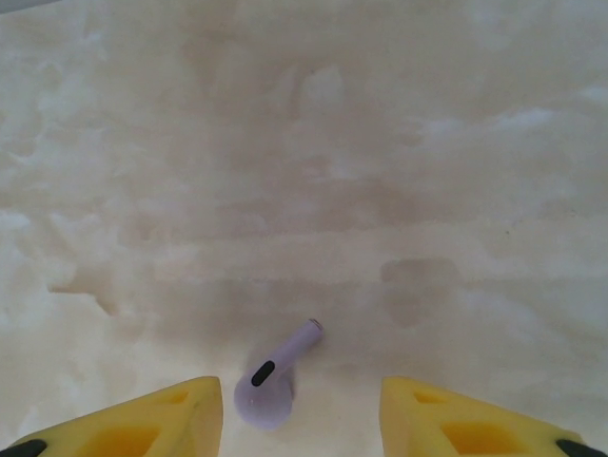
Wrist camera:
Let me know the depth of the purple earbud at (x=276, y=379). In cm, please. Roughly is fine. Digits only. 12
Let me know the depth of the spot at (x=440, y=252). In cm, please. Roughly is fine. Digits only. 12
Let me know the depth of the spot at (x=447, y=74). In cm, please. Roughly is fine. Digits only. 12
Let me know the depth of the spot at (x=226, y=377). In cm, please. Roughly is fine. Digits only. 12
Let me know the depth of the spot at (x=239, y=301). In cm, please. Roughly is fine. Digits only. 13
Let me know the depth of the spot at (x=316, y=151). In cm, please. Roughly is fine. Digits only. 13
